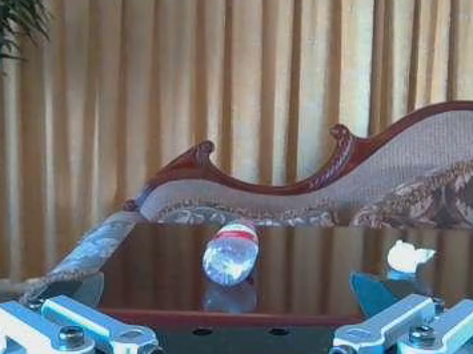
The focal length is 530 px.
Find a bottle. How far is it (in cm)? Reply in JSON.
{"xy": [231, 253], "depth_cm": 69.8}
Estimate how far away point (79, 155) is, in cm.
280.6
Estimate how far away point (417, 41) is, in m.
2.72
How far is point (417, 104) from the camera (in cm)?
270.7
